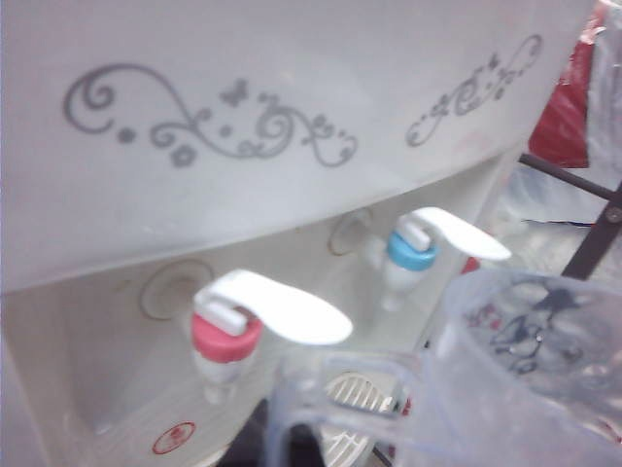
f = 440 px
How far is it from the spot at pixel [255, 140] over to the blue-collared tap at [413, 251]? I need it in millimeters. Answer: 117 mm
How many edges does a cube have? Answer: A cube has 12 edges.
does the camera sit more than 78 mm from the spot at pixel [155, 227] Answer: yes
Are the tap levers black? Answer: No, they are white.
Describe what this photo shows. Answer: A white water dispenser with grey swirling floral decorations is seen up close, with two taps that have white levers. One tap has a red collar and the other a blue one. A clear plastic object is in the foreground, and there is red and pale material in the background on the right.
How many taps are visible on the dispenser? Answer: Two taps
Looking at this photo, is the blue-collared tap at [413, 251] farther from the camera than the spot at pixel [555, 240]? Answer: no
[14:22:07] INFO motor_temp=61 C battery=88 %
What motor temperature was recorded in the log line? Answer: The recorded motor temperature was 61 C.
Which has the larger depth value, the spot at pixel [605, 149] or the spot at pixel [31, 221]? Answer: the spot at pixel [605, 149]
